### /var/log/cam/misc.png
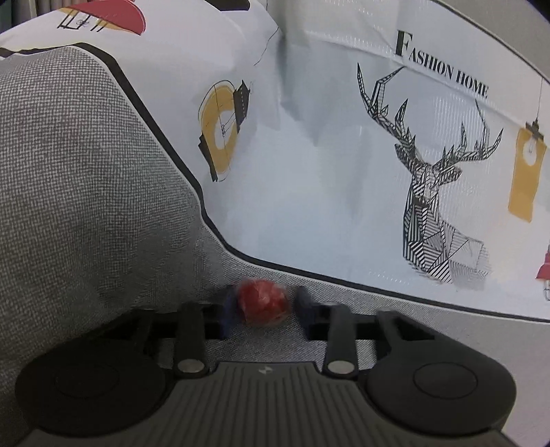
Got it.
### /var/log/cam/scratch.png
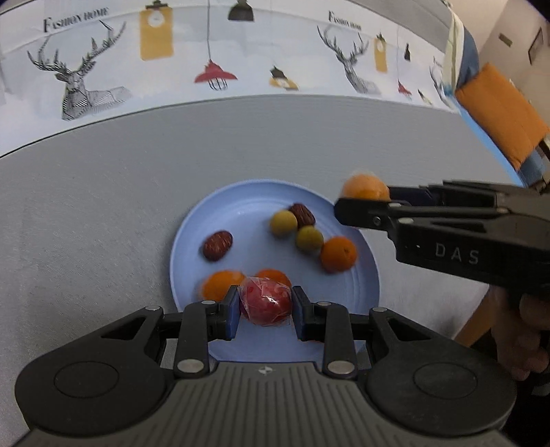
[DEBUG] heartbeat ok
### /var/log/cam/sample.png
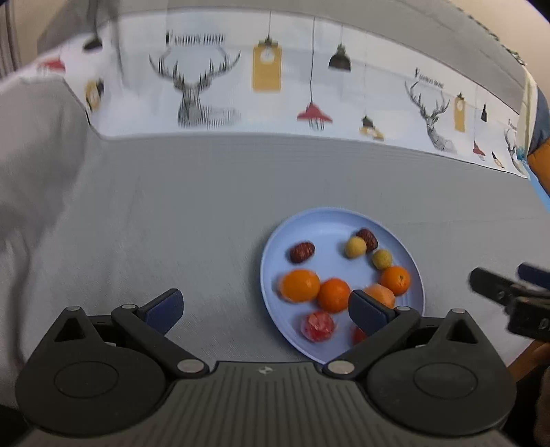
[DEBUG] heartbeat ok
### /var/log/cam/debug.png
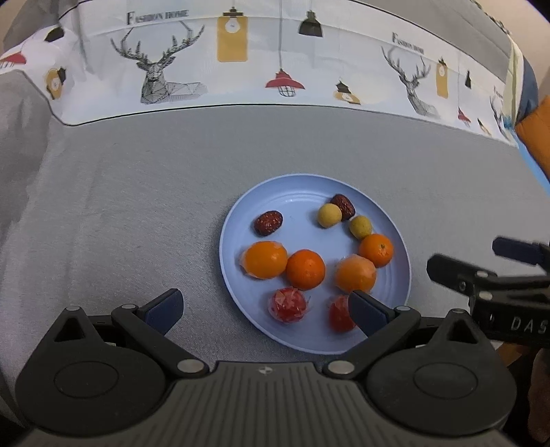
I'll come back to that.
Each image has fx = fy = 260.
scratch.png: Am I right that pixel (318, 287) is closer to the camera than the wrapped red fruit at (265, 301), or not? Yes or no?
no

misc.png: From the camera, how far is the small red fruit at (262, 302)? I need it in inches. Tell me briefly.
The camera sees the small red fruit at (262, 302) at a depth of 5.8 in.

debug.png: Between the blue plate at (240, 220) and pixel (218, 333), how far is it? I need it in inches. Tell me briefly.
The estimated distance from the blue plate at (240, 220) to pixel (218, 333) is 4.5 in.

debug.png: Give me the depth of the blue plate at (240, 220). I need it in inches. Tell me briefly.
In camera coordinates, the blue plate at (240, 220) has a depth of 10.3 in.

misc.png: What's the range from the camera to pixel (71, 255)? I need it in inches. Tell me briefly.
The depth of pixel (71, 255) is 2.5 in.

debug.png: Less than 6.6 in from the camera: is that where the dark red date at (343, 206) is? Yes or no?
no

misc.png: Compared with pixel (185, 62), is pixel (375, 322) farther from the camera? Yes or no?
no

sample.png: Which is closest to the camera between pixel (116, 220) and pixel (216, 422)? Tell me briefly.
Of the two, pixel (116, 220) and pixel (216, 422), the one nearest the camera is pixel (216, 422).

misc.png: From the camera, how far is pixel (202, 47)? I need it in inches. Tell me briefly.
Pixel (202, 47) lies at roughly 4.9 in from the camera.

